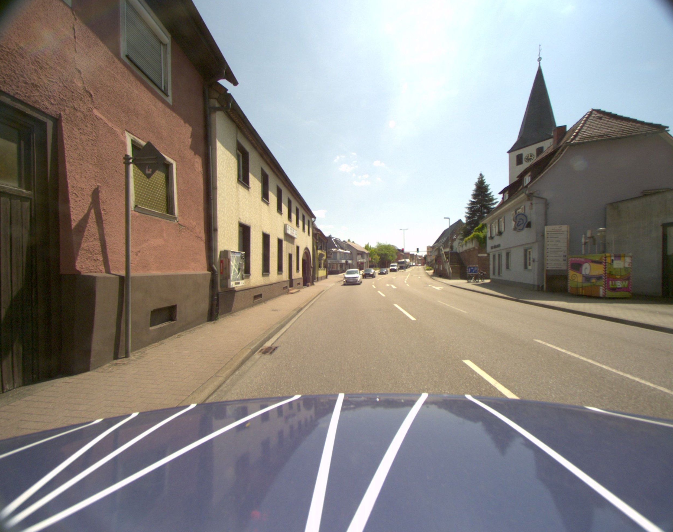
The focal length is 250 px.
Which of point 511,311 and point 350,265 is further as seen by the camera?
point 350,265

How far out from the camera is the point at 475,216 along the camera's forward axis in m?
47.4

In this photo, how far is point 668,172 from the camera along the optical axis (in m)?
11.5

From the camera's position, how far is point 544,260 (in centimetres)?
1317

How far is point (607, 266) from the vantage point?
32.1 ft

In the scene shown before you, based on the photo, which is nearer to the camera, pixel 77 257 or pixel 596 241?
pixel 77 257

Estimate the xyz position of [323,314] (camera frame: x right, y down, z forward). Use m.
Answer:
(-0.45, 1.77, 8.92)

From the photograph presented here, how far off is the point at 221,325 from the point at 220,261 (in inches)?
67.0

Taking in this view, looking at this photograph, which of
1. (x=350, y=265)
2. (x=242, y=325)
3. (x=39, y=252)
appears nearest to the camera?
(x=39, y=252)

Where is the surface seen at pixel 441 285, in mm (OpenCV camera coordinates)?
(9325, 1715, 21631)

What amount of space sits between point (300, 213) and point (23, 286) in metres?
15.4

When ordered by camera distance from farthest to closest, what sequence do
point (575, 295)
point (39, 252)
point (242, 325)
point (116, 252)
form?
point (575, 295)
point (242, 325)
point (116, 252)
point (39, 252)

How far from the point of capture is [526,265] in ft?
49.0

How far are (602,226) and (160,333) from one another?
743 inches

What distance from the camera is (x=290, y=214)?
15059 millimetres

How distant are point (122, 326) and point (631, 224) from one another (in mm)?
18590

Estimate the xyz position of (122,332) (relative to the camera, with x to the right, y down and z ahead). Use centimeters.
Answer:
(-322, 99, 376)

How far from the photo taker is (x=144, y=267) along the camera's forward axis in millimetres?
4413

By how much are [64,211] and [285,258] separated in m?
10.3

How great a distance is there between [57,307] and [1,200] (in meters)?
1.32

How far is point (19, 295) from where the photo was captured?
293 cm

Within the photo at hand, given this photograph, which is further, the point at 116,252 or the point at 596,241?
the point at 596,241

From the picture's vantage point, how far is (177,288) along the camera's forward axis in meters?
5.12
